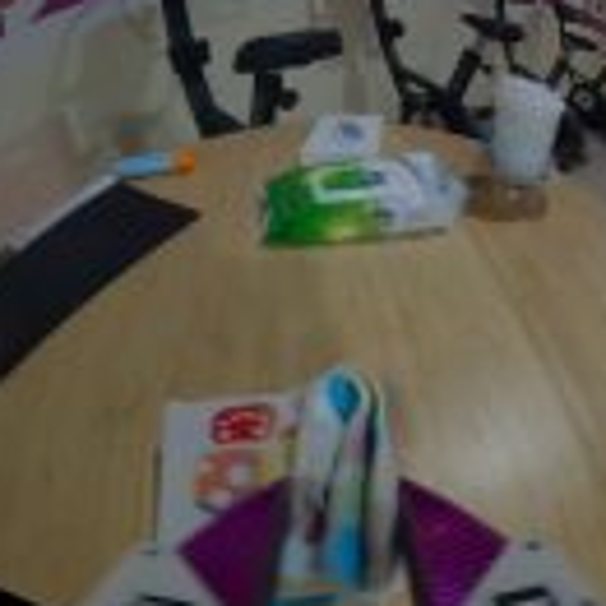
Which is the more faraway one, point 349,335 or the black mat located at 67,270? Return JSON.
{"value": "black mat located at 67,270"}

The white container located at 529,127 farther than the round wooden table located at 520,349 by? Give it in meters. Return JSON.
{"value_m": 0.100}

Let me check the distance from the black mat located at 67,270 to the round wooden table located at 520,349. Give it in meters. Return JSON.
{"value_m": 0.471}

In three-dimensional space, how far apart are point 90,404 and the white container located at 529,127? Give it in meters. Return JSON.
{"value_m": 0.524}

